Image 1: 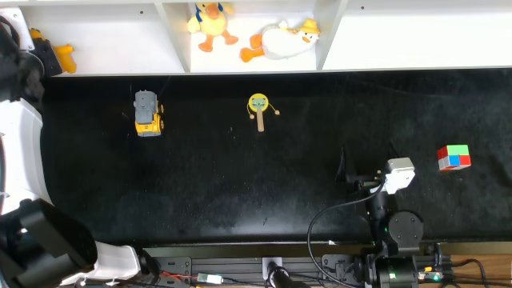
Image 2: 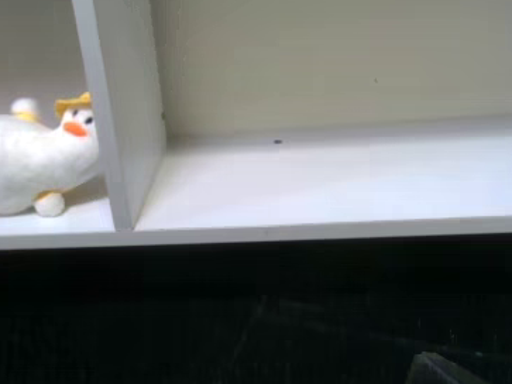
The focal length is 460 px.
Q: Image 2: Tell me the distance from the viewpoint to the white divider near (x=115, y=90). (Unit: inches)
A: 11.7 inches
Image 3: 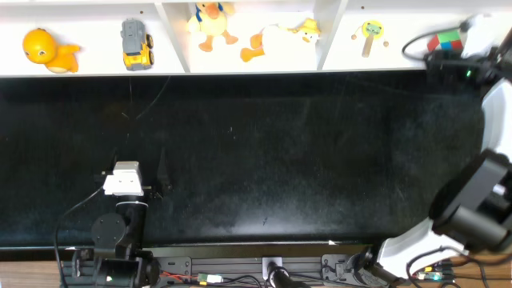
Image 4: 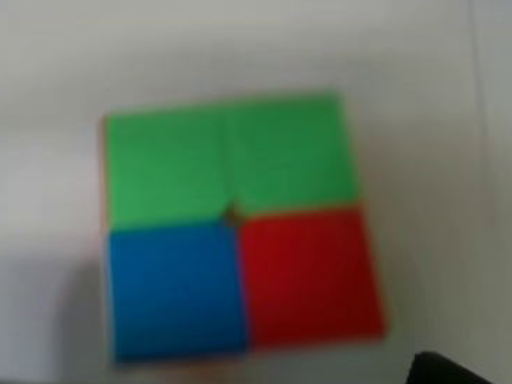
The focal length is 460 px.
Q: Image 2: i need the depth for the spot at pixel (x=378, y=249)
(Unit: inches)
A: 17.0 inches
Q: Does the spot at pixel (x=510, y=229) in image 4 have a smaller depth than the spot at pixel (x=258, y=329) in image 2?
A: yes
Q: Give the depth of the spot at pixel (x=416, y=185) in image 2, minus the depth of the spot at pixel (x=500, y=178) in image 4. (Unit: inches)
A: 8.0 inches
